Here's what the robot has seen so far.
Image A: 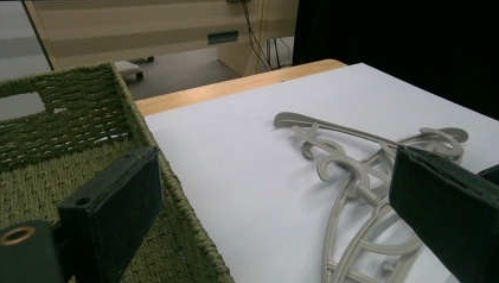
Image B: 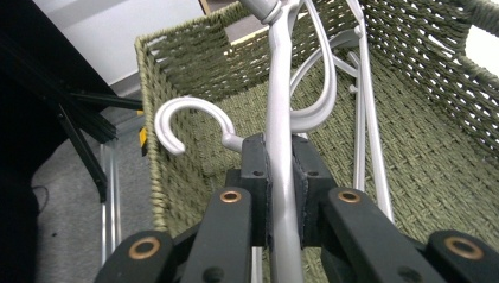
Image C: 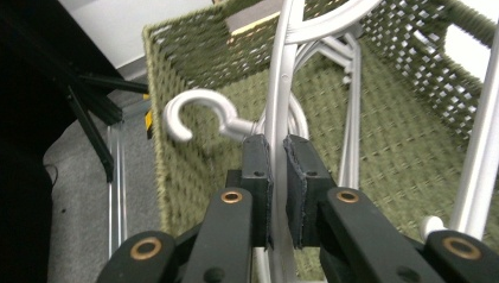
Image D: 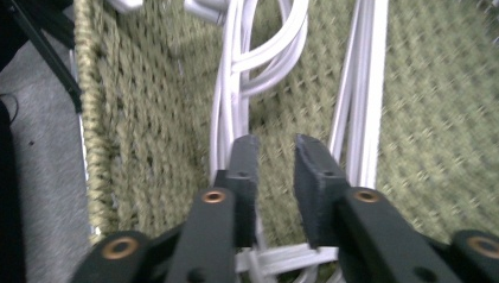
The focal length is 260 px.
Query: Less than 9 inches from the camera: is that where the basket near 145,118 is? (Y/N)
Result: Y
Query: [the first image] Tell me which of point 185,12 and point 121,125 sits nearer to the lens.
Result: point 121,125
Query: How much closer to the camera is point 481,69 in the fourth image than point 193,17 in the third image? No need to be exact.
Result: 4 inches
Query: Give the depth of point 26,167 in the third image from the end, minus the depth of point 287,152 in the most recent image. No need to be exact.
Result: 33 inches
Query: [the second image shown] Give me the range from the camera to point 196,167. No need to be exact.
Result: 10 inches
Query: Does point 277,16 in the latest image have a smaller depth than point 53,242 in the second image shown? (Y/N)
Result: Y
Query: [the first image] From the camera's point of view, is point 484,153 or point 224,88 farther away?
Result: point 224,88
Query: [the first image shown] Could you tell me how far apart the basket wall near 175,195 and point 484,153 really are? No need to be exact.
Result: 20 inches
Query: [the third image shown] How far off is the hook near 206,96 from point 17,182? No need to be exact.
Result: 45 inches
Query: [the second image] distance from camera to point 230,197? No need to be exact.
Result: 3 inches
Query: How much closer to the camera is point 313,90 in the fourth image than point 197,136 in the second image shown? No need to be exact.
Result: 4 inches
